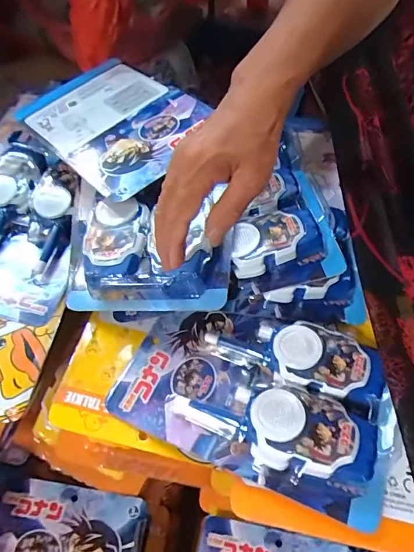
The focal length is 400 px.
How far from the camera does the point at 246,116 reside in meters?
0.29

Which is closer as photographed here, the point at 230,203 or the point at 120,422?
the point at 230,203

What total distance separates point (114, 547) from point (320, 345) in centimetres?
32.1

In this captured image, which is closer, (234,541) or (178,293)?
(178,293)

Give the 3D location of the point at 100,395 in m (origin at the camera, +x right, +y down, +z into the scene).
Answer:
(-0.099, 0.111, 0.373)

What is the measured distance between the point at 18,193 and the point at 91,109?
0.461 ft

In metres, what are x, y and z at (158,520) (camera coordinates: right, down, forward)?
(-0.062, 0.311, 0.512)

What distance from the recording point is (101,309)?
41.4cm

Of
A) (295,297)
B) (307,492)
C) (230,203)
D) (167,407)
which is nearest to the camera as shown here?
(230,203)

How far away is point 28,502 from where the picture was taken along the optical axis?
0.46 metres

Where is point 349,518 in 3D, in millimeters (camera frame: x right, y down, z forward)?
(114, 193, 320)

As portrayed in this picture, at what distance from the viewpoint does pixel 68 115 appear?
51.5 centimetres

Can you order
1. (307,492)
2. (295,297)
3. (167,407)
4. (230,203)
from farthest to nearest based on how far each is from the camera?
(295,297)
(167,407)
(307,492)
(230,203)

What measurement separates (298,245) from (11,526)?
0.44 metres

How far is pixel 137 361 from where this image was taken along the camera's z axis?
401mm

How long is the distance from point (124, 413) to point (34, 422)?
0.18 m

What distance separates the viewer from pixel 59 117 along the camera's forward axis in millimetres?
521

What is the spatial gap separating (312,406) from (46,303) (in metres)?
0.30

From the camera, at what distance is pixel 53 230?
0.49m

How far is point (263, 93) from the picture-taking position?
288 mm

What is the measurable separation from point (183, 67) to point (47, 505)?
3.254 feet

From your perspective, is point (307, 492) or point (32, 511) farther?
point (32, 511)

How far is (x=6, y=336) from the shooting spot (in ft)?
1.40
